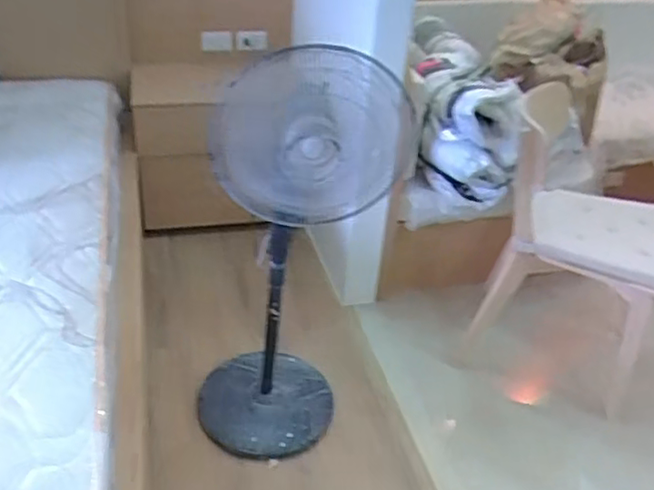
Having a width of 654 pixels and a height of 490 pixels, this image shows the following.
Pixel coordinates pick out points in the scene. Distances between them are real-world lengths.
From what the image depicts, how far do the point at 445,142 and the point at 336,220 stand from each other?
53.9 centimetres

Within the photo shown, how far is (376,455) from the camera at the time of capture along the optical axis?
171.6cm

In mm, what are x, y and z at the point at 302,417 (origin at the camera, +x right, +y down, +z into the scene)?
(-66, 471, 1710)

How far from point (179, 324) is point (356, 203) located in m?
0.794

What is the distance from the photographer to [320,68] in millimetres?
1133

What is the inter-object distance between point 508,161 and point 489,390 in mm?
708

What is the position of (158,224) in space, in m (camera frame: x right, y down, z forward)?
(-0.647, -0.078, 2.381)

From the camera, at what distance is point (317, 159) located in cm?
126.0

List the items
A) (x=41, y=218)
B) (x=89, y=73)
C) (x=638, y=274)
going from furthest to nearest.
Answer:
1. (x=89, y=73)
2. (x=638, y=274)
3. (x=41, y=218)

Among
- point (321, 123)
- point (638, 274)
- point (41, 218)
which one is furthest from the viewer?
point (638, 274)

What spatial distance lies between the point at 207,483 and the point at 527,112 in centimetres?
124.6

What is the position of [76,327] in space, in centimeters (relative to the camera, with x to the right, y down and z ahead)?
(-48.1, 15.8, 118.4)

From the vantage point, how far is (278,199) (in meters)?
1.328

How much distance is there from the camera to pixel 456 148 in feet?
5.920

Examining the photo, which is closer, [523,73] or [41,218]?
[41,218]

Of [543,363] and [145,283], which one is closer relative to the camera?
[145,283]

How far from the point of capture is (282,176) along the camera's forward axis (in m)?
1.290

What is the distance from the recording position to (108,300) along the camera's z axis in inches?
52.53

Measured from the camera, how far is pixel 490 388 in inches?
78.32

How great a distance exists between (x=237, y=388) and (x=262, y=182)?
2.210 ft

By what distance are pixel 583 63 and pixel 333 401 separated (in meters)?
1.313

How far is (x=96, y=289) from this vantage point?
4.205 ft
